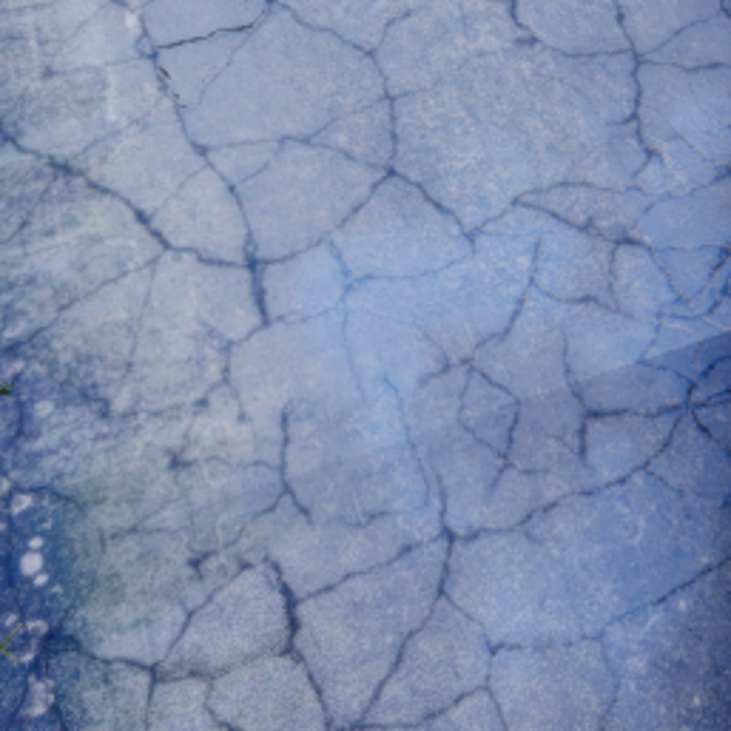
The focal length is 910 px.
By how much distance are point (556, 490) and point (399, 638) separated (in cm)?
116

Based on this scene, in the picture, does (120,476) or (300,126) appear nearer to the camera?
(120,476)

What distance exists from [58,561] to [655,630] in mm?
3175

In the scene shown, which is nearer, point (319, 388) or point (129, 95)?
point (319, 388)

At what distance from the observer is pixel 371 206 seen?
5914 millimetres

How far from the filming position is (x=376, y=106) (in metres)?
6.16

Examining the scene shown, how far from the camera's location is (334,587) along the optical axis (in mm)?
5215

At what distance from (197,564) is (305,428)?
888 mm

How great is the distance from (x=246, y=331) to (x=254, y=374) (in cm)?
27

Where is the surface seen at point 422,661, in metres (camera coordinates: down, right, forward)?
(1.45, 0.32, 5.13)

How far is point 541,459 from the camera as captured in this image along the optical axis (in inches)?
215

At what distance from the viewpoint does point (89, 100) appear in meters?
6.04

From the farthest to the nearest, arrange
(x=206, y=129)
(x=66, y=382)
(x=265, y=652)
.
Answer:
(x=206, y=129), (x=66, y=382), (x=265, y=652)

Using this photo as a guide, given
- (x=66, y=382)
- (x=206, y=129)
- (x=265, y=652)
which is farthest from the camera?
(x=206, y=129)

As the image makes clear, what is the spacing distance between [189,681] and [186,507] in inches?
32.5

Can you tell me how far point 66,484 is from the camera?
5308 mm

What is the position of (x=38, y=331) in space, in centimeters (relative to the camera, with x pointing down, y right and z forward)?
(-25, -188, 556)

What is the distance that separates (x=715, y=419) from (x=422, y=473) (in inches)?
72.1

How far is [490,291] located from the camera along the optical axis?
18.9 ft

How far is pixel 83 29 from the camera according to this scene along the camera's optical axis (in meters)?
6.22

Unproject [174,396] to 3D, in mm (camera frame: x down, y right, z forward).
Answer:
(123, -1066, 5477)

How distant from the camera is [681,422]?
219 inches

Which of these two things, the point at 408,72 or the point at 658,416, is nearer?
the point at 658,416
